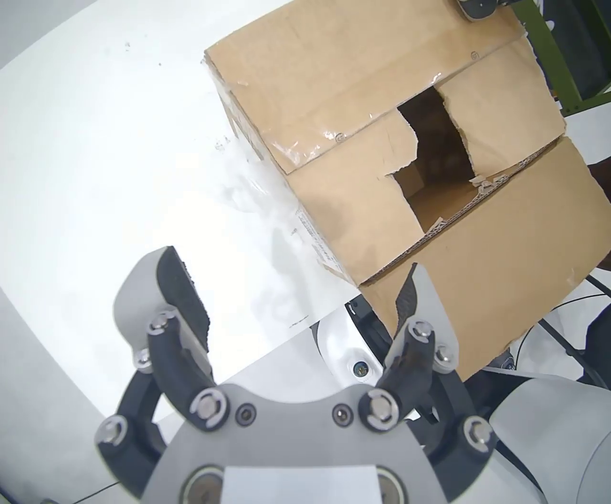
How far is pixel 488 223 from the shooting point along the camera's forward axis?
215mm

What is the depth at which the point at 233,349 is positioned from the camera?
0.368m

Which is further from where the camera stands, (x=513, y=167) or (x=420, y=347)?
(x=513, y=167)

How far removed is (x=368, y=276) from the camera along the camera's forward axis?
0.677 ft

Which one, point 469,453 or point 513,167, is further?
point 513,167

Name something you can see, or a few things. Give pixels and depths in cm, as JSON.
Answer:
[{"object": "box", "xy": [357, 94], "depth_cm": 18.7}]

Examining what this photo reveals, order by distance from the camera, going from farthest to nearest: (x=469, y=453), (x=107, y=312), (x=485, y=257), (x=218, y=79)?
(x=107, y=312) → (x=485, y=257) → (x=218, y=79) → (x=469, y=453)

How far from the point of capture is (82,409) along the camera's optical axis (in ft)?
2.928

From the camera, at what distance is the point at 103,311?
1.097 feet

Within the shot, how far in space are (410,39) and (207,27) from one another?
0.296 metres

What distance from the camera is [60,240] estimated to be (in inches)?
12.37

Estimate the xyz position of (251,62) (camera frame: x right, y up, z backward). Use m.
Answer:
(-0.037, 0.153, -0.175)

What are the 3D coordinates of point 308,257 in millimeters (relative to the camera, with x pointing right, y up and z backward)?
(18, -5, -370)

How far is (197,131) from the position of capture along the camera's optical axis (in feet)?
1.068

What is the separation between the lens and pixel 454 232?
0.704 ft

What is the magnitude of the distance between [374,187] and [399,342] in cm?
14.6

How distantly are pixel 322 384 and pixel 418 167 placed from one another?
0.855 metres

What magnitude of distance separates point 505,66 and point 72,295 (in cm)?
62.8
